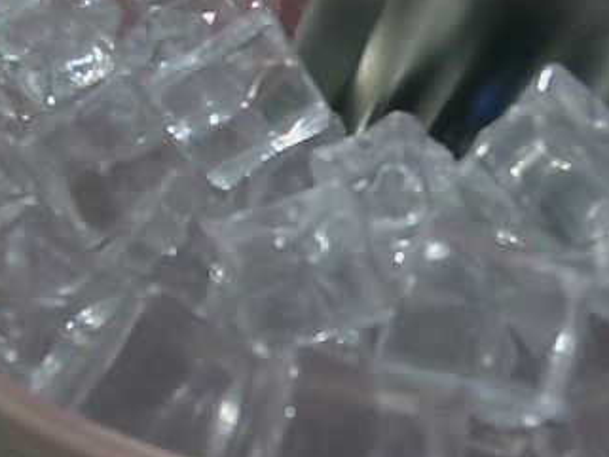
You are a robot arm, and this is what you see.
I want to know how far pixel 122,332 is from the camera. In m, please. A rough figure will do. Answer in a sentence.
It's about 0.14 metres away.
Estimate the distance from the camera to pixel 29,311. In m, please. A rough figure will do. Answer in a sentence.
It's 0.14 metres away.
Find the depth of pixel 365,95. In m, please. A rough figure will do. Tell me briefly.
Looks like 0.20 metres.
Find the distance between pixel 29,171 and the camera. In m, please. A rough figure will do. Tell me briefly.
0.17 metres from the camera.
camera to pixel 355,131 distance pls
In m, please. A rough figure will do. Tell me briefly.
About 0.20 metres from the camera.
